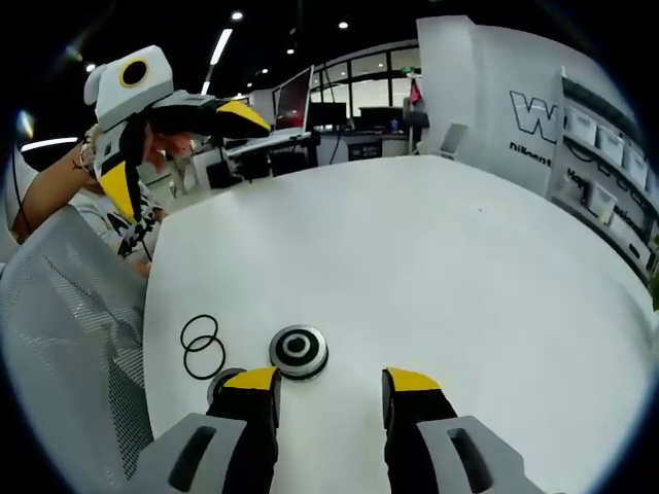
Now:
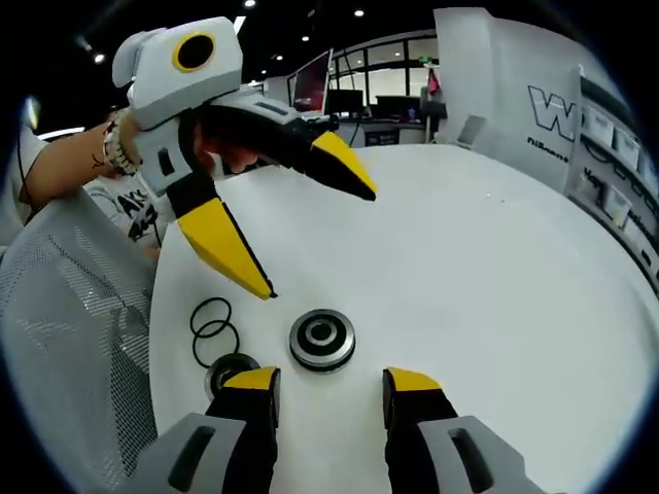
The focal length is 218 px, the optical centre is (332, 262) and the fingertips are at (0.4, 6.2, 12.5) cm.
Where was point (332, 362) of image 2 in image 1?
[307, 372]
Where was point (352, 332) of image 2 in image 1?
[325, 345]
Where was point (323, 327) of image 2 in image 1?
[298, 341]
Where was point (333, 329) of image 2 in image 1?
[306, 343]
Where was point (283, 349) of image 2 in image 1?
[265, 360]
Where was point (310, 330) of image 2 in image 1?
[286, 344]
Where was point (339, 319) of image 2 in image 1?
[312, 333]
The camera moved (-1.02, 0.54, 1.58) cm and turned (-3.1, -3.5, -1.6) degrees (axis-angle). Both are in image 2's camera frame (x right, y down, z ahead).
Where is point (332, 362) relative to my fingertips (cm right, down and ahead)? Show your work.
Match in image 1: (307, 372)
Lens distortion: too large to triangulate
Depth ≈ 11.9 cm
Right of the camera ≈ 0.0 cm
Down from the camera ≈ 5.9 cm
Offset = (right, down, depth) - fingertips = (0.0, 5.9, 11.9) - (0.4, 6.2, 12.5) = (-0.4, -0.3, -0.6) cm
Is that point where the fingertips would close? yes
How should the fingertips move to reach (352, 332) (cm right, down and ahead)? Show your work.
Match in image 1: (325, 345)
Lens distortion: small
With the camera's turn undone = (325, 345) rotated by (3.1, 3.5, 1.6) degrees = (336, 332)
Disparity in x = 336 - 352 = -16 px
Pixels from centre = 336 - 332 = 4 px
Depth = (focal length · move right - pixels from centre · move ahead) / disparity = (218 · (-1.02) - 4 · 1.58) / (-16) = (-222.36 - 6.32) / (-16) = -228.68 / (-16) = 14.3 cm
Right of the camera ≈ 1.4 cm
Down from the camera ≈ 4.8 cm
Offset = (right, down, depth) - fingertips = (1.4, 4.8, 14.3) - (0.4, 6.2, 12.5) = (1.0, -1.4, 1.8) cm
Is that point where the fingertips would close? no
